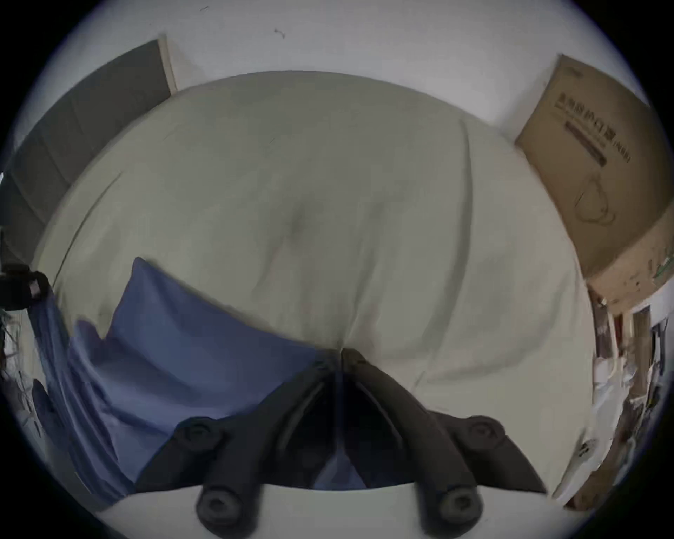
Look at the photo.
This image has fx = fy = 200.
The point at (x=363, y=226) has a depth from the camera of 15 cm.
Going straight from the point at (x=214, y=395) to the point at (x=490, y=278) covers 22 cm.
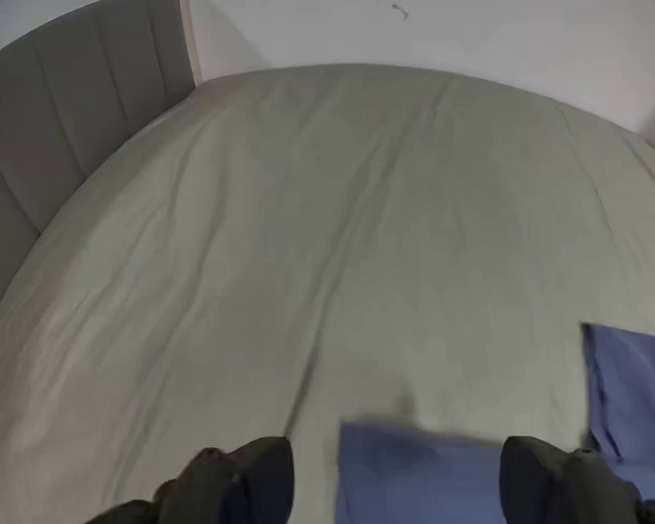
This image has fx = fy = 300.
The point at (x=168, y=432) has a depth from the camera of 16 cm.
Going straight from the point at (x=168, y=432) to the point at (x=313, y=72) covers 75 cm.
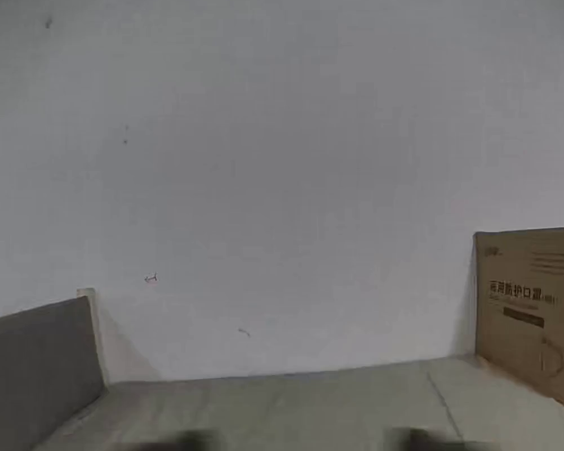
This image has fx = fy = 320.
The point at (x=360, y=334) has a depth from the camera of 108 cm.
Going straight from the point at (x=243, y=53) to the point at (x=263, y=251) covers 78 cm.
